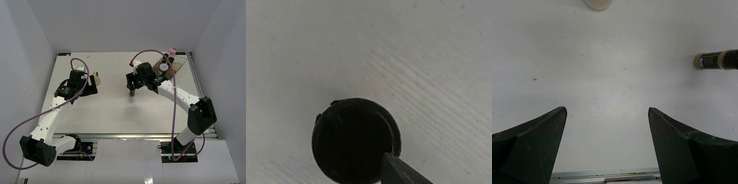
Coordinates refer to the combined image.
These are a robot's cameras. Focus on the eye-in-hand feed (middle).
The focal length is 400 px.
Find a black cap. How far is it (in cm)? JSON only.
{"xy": [354, 140], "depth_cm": 17.9}
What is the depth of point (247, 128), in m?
0.296
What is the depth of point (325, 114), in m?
0.183
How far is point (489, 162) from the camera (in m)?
0.272
